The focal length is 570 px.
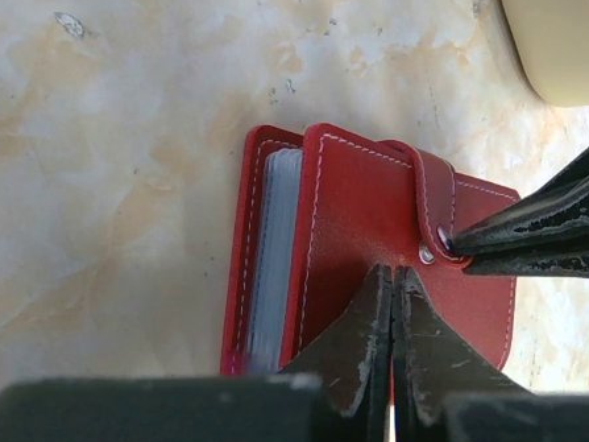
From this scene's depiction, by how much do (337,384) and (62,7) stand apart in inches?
3.74

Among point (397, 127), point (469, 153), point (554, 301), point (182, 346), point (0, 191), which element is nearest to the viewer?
point (0, 191)

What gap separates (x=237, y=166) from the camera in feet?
0.493

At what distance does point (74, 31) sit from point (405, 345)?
9.2 cm

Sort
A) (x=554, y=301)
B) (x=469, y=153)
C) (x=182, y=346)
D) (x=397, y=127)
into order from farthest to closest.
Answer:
1. (x=554, y=301)
2. (x=469, y=153)
3. (x=397, y=127)
4. (x=182, y=346)

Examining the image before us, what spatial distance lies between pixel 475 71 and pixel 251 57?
0.115m

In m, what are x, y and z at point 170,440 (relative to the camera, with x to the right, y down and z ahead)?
(-0.007, 0.012, 0.033)

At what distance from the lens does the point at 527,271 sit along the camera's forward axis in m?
0.140

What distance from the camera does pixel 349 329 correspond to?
0.099 metres

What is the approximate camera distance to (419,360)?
0.084 meters

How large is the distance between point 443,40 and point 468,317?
0.106 metres

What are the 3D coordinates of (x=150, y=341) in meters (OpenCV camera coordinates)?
(-0.031, 0.027, 0.135)

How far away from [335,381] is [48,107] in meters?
0.081

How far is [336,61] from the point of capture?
0.173 meters

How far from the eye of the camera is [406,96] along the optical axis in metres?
0.196

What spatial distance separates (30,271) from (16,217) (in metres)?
0.011

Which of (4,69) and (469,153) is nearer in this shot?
(4,69)

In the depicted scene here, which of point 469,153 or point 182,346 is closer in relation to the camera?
point 182,346

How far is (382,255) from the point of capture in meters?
0.149

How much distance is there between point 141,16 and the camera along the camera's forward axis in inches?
5.24

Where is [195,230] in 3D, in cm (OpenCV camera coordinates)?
(-2.3, 0.2, 14.2)

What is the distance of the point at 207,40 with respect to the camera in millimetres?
144

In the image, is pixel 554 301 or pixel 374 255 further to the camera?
pixel 554 301
